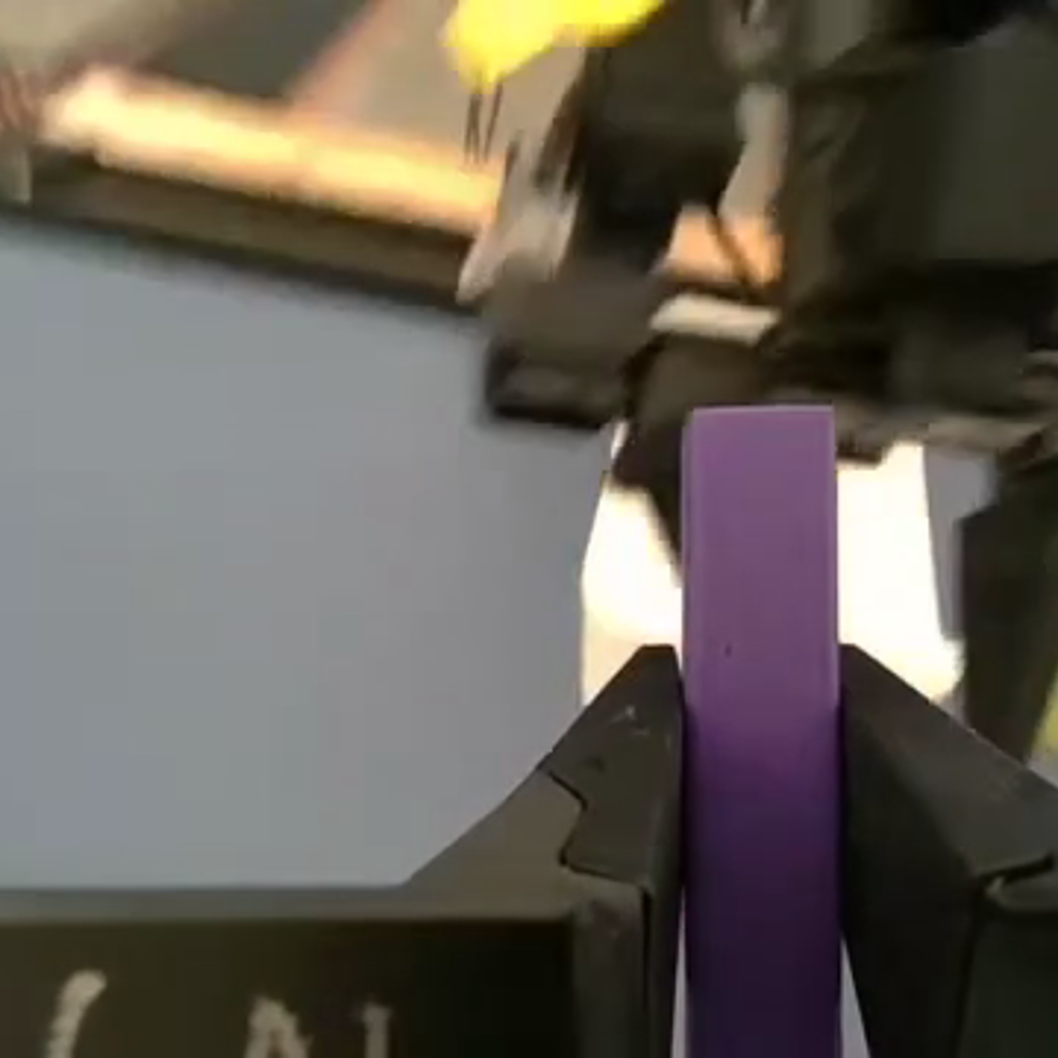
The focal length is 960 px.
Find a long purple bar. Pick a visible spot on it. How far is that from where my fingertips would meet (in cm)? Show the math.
Where the fingertips would meet: at (743, 705), depth ~ 11.0 cm
Long purple bar: at (759, 451), depth ~ 8.9 cm
Ahead = object depth - fingertip depth = 8.9 - 11.0 = -2.1 cm
Right of the fingertips ~ 0.0 cm
Down from the fingertips ~ -2.7 cm
Distance = sqrt(ahead**2 + right**2 + down**2) = sqrt((-2.1)**2 + 0.0**2 + (-2.7)**2) = 3.4 cm
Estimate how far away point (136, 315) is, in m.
0.47
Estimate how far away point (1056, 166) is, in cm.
14.1
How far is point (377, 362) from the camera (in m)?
0.48
